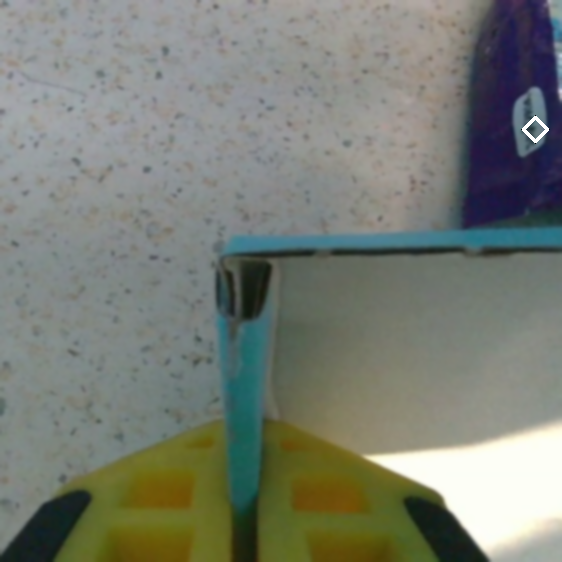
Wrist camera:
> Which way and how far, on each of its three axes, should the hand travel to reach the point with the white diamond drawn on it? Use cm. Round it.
Right: 9 centimetres, up: 5 centimetres, forward: 8 centimetres
